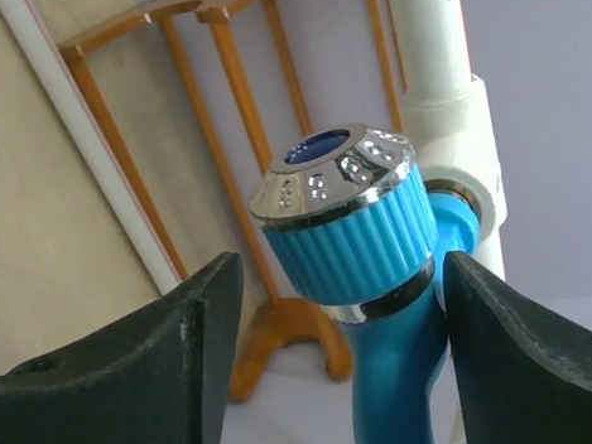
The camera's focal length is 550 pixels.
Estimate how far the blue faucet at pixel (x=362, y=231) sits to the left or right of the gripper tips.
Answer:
0.4 centimeters right
